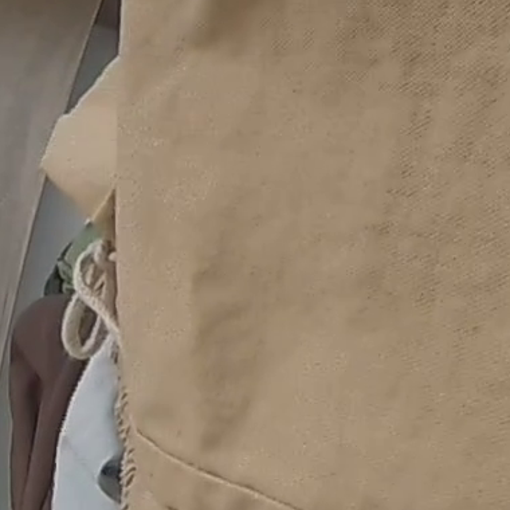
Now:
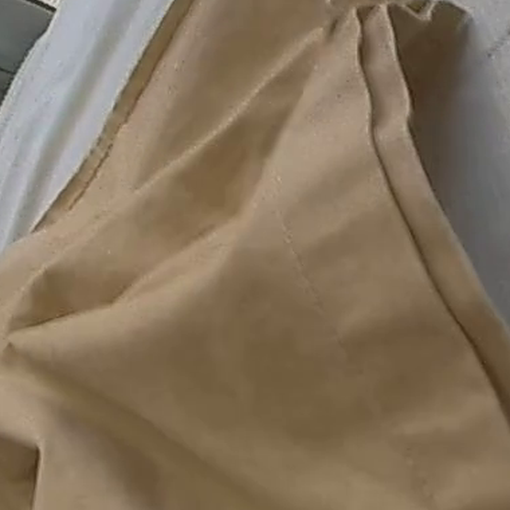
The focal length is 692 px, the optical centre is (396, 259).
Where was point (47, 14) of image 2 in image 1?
out of view
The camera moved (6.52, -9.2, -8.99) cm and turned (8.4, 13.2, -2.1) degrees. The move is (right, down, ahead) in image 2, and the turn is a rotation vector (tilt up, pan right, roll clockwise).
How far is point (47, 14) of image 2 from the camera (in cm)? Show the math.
In image 1: out of view, so can't triangulate
Estimated depth ~ 113.3 cm
